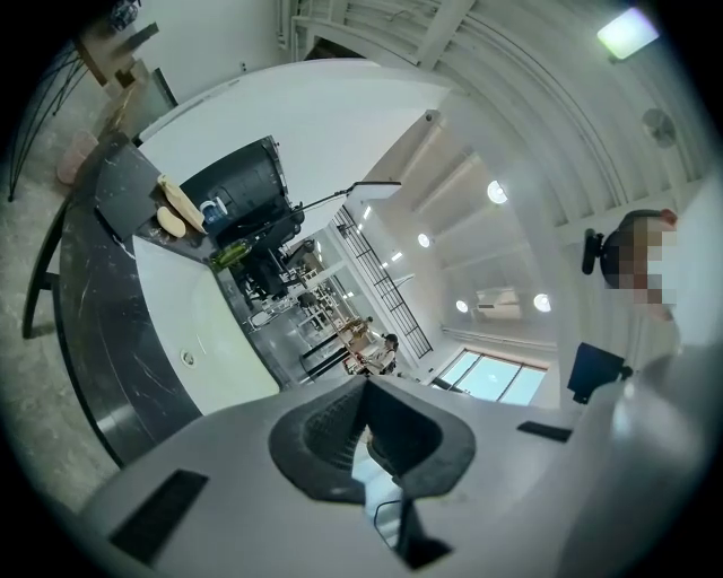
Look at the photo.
Given the spot at pixel (x=357, y=154) and the spot at pixel (x=437, y=221), return the one farther from the camera. -> The spot at pixel (x=437, y=221).
Less than 6 metres between the lens and the spot at pixel (x=363, y=151)? (Y/N) -> Y.
In terms of distance from the camera, by what margin does the spot at pixel (x=444, y=145) exceed the spot at pixel (x=245, y=210)? [m] -> Roughly 3.04 metres.
Tell me the distance between the camera and the spot at pixel (x=419, y=219). [m] -> Roughly 7.17 metres.
Depth estimate for the spot at pixel (x=445, y=231), please. [m] -> Roughly 6.29 metres.
Find the real distance, not the image one, between the spot at pixel (x=363, y=151) and the spot at pixel (x=437, y=221). [m] -> Roughly 5.10 metres.
